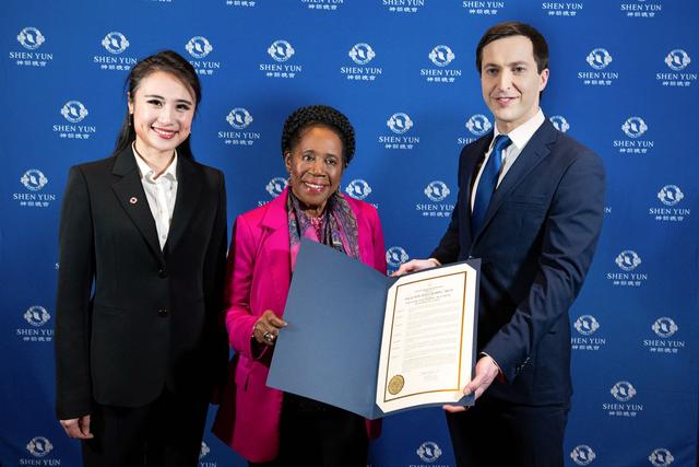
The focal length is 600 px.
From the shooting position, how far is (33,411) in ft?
10.5

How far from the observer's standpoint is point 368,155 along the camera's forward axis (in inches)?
124

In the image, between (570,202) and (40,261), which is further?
(40,261)

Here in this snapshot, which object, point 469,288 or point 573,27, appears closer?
point 469,288

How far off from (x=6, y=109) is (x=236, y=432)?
2150 millimetres

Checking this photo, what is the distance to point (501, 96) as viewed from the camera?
2.00m

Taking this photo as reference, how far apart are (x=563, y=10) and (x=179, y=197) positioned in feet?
7.25

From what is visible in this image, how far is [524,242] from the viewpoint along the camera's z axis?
1.87 m

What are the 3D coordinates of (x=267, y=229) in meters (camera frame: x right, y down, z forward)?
(-0.29, -0.02, 2.13)

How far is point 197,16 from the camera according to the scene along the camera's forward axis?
305 centimetres

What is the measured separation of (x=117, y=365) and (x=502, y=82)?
1575 millimetres

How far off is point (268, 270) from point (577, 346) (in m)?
1.96

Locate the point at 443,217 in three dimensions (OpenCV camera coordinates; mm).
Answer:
(502, -87, 3195)

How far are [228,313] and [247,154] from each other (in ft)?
4.06

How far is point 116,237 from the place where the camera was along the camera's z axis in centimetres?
193

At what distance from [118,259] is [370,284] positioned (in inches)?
32.2

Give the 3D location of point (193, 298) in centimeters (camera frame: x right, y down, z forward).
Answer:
(-54, 22, 208)

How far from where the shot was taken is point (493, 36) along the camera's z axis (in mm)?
2035

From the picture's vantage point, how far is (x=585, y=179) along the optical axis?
182 cm

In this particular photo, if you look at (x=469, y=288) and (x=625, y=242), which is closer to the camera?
(x=469, y=288)

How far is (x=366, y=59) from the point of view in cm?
309
